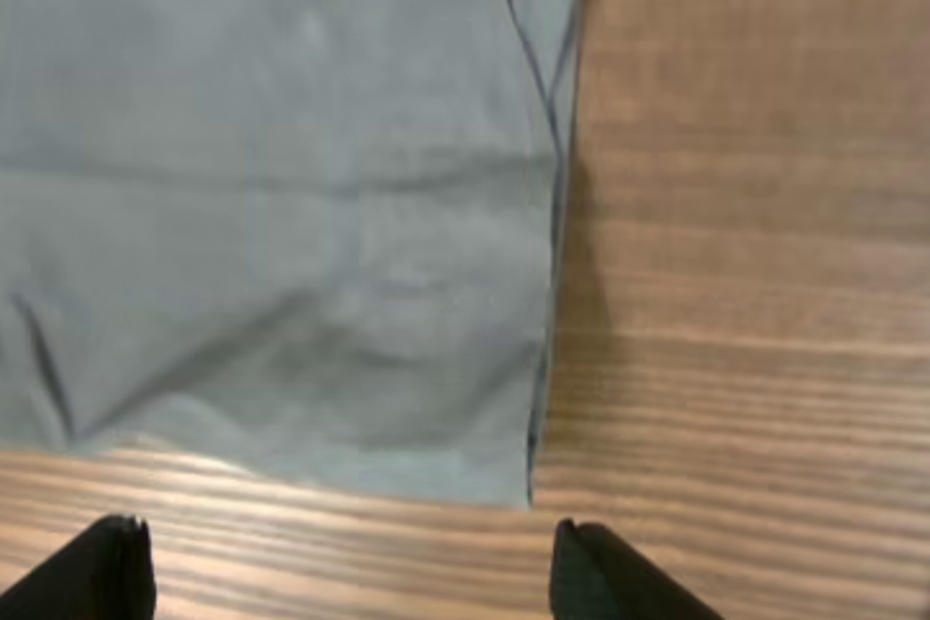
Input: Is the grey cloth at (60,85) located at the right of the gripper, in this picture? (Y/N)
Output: N.
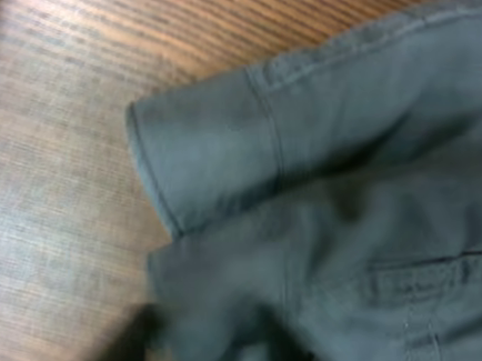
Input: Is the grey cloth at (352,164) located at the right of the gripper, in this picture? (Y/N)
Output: Y.
